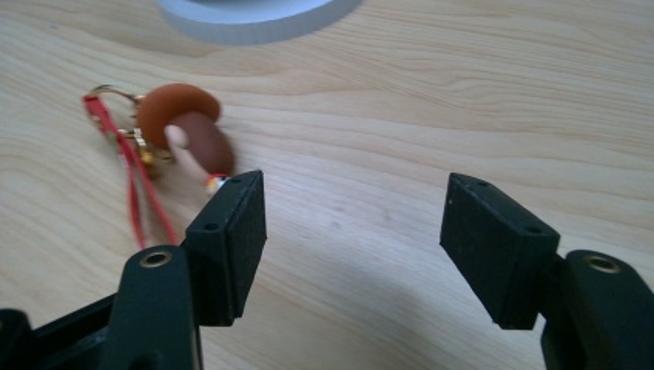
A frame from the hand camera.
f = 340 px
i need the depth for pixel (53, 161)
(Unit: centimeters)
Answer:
roughly 17.7 cm
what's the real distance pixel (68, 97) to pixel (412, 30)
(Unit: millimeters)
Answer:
roughly 219 mm
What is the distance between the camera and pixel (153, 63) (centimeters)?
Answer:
roughly 21.6 cm
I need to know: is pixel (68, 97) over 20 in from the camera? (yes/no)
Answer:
no
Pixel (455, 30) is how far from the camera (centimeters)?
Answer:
roughly 21.4 cm
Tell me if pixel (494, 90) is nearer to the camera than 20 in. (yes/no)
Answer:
yes
